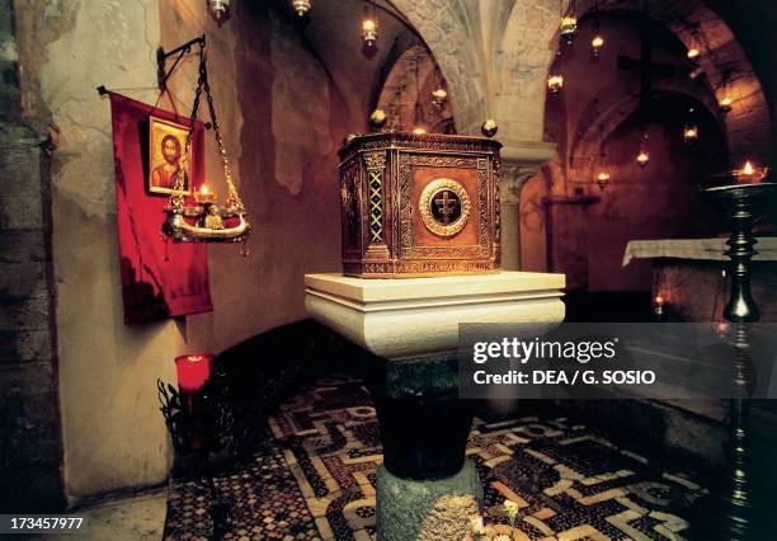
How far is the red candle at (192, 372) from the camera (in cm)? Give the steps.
Edges: (192, 353), (192, 392)
Real size ≈ 24.7 cm
Size in the image = 392 − 353 = 39 px
Focal length ≈ 420 px
Distance = focal length × real size / size in the image = 420 × 24.7 / 39 = 266.0 cm
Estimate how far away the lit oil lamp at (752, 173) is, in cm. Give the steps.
Edges: (731, 172), (768, 172)
Real size ≈ 22.1 cm
Size in the image = 768 − 731 = 37 px
Distance = focal length × real size / size in the image = 420 × 22.1 / 37 = 250.9 cm
